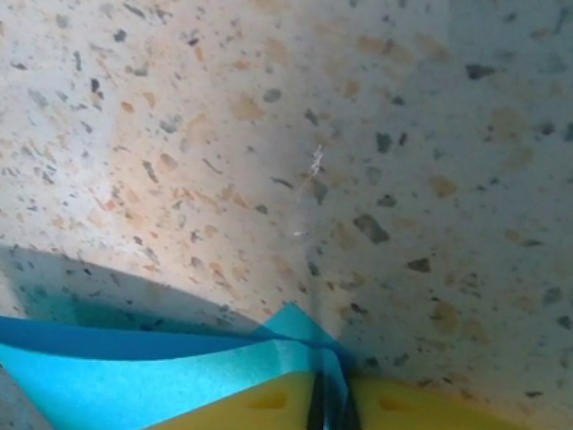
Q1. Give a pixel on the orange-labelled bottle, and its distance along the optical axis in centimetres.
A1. I can't answer that: there isn't an orange-labelled bottle in the photo.

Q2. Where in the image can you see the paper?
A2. (150,368)

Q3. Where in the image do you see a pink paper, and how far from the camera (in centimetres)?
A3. I don't see any pink paper in this image.

